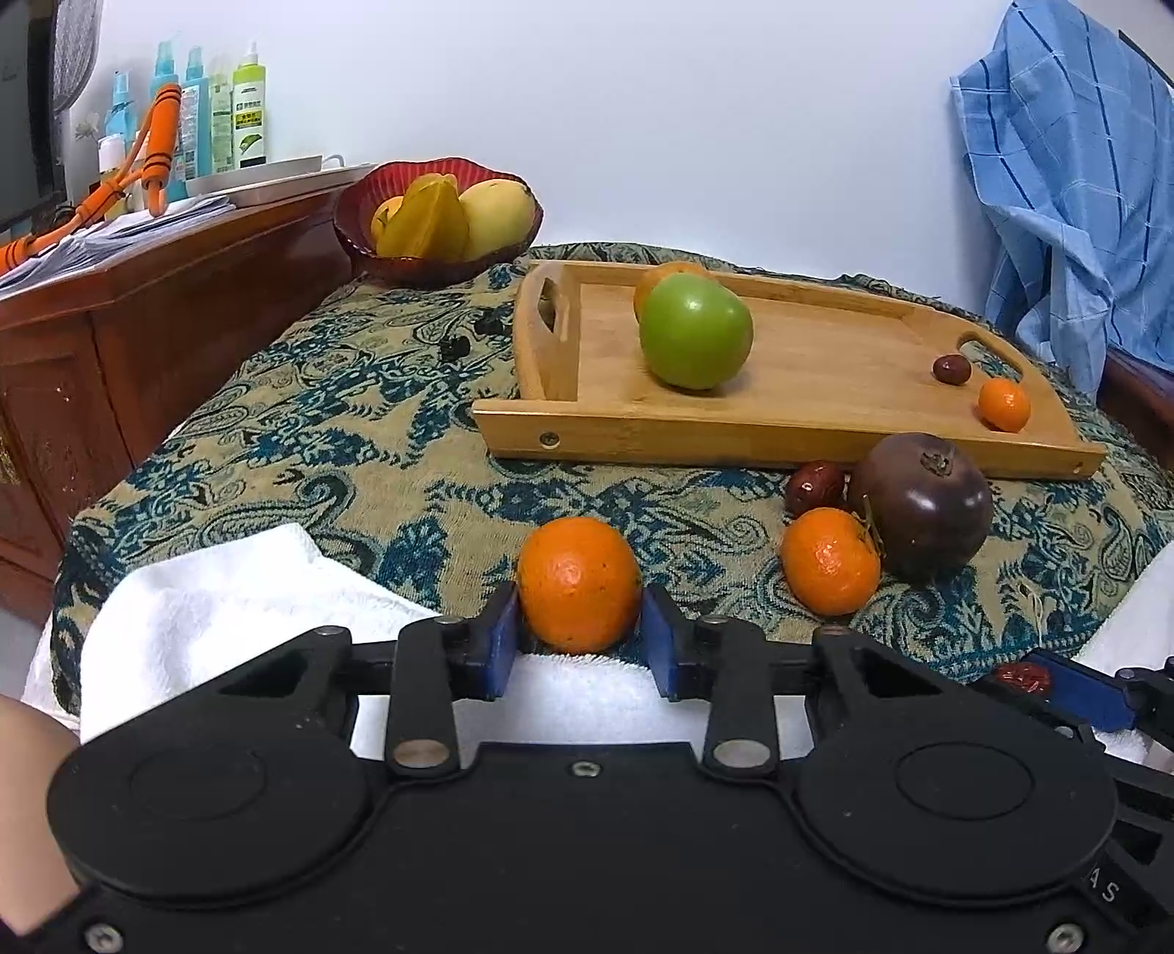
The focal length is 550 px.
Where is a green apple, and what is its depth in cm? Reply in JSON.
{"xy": [695, 326], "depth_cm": 25.7}
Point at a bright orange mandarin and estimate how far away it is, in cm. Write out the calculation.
Location: (577, 568)
Endpoints: (578, 516), (578, 652)
Apparent span = 652 − 516 = 136 px
Actual span ≈ 3.7 cm
Depth = focal length × actual span / apparent span = 550 × 3.7 / 136 = 15.0 cm
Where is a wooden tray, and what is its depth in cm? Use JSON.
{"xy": [837, 376], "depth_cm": 32.0}
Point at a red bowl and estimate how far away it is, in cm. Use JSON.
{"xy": [356, 207], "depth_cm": 51.7}
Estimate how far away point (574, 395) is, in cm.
26.9
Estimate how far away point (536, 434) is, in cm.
23.1
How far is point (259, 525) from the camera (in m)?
0.21
